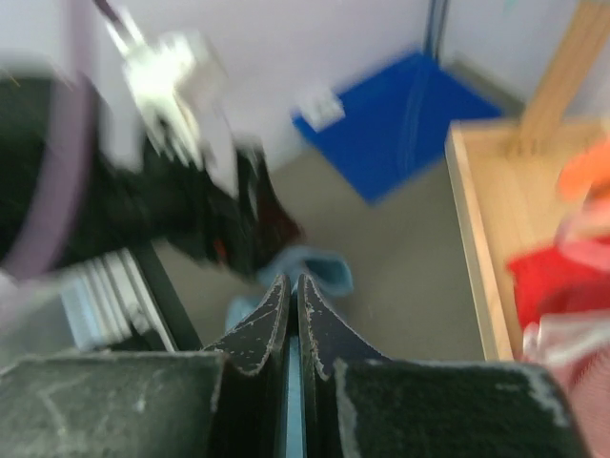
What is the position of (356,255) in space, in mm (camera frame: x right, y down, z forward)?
(81, 36, 582)

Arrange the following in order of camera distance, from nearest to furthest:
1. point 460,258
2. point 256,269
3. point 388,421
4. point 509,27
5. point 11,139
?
1. point 388,421
2. point 11,139
3. point 256,269
4. point 460,258
5. point 509,27

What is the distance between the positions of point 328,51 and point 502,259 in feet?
1.49

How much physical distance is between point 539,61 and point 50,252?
746mm

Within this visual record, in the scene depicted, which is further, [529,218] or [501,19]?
[501,19]

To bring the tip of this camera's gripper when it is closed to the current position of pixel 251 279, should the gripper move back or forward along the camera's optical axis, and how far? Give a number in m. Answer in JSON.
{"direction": "forward", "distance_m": 0.132}

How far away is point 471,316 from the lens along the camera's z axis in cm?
51.3

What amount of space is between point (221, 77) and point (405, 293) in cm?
40.4

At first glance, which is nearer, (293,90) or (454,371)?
(454,371)

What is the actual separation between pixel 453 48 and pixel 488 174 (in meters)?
0.33

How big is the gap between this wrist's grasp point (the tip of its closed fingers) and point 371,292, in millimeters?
419

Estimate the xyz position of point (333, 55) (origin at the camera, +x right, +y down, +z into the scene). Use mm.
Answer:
(51, -321, 678)

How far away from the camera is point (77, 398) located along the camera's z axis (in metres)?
0.03

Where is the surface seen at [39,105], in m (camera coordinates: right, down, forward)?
(-0.115, -0.055, 0.160)

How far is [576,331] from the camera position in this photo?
0.24 m

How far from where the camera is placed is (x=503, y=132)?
59.3cm

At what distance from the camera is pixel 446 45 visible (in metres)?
0.78

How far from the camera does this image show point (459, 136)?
1.967 feet

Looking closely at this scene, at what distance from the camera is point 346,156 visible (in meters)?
0.68

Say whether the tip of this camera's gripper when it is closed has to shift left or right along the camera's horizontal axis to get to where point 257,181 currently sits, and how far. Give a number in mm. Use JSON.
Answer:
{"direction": "left", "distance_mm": 28}

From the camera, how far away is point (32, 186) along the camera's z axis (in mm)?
172

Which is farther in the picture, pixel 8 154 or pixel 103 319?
pixel 103 319

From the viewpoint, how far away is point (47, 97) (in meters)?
0.16

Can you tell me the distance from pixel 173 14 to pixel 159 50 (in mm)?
307

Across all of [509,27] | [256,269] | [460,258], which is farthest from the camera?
[509,27]

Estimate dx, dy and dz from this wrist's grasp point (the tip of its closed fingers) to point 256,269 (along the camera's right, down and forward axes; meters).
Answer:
(-0.032, 0.007, 0.128)

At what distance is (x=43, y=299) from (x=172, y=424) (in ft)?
2.41
